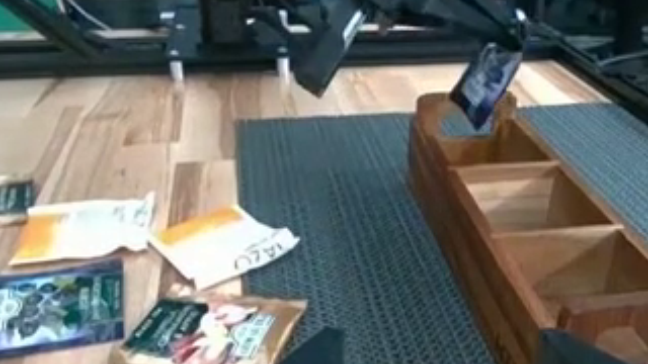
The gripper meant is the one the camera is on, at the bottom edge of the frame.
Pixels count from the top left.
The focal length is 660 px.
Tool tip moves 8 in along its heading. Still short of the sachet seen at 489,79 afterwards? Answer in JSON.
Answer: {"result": true}
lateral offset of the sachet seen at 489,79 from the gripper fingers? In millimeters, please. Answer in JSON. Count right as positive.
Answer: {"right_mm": 50}
